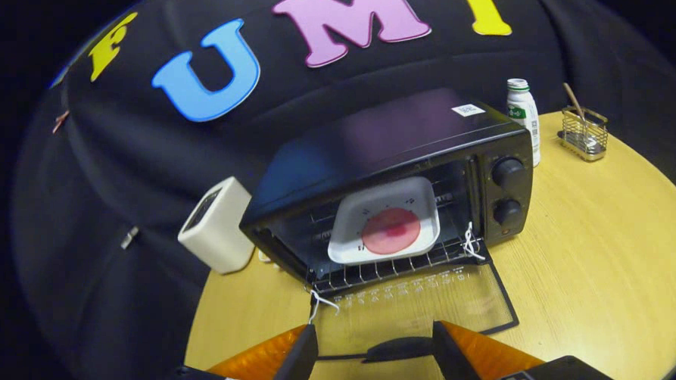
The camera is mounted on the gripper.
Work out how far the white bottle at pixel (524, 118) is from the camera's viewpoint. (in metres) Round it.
0.33 m
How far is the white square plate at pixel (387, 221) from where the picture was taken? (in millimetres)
314 mm
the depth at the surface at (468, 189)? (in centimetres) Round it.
23 cm
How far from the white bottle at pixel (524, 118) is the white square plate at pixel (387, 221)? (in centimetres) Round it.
33 cm
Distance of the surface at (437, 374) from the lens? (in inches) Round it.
7 in
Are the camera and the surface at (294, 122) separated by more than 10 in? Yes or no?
yes
